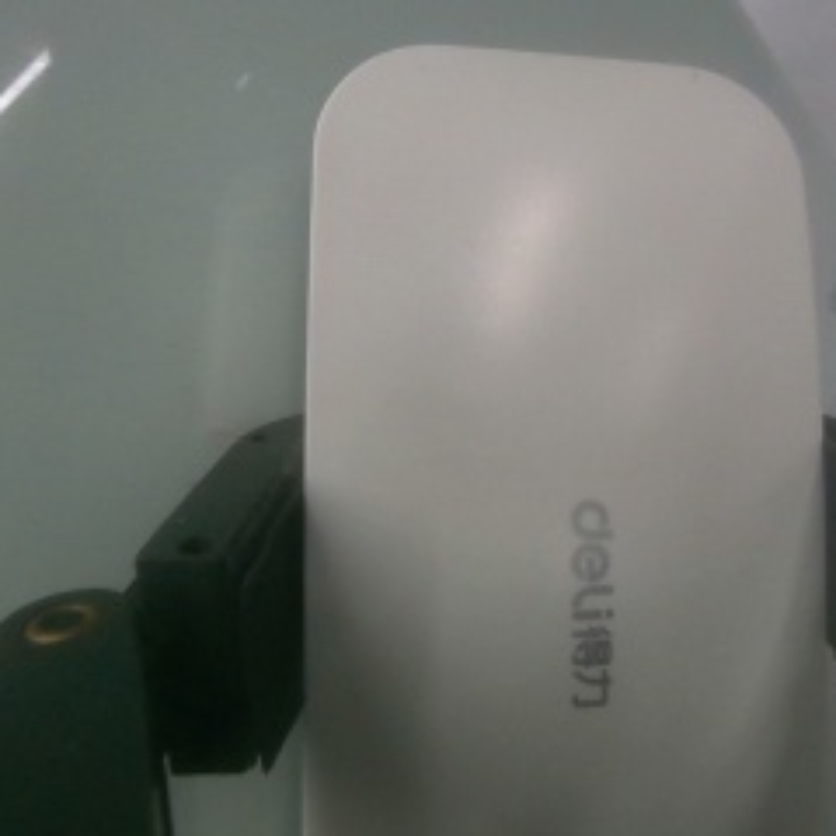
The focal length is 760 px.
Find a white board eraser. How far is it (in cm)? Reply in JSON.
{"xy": [562, 416], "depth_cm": 8.2}
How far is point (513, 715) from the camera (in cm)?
8.0
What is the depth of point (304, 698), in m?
0.081
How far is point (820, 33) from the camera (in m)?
0.279
